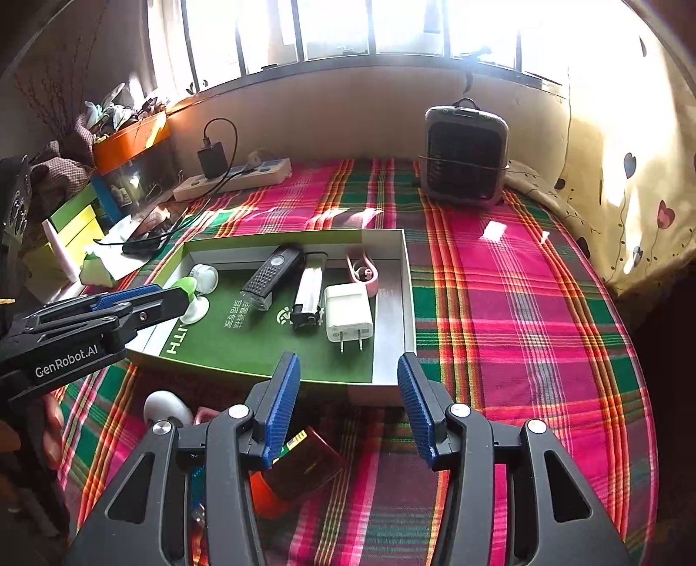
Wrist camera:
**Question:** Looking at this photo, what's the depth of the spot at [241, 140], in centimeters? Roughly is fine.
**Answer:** Estimated at 51 cm.

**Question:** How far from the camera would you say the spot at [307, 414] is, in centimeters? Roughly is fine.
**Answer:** Roughly 16 cm.

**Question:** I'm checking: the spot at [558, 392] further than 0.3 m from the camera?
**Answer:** no

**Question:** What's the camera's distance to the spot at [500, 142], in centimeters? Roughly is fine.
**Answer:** Looks like 25 cm.

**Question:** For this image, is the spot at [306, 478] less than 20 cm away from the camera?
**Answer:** yes

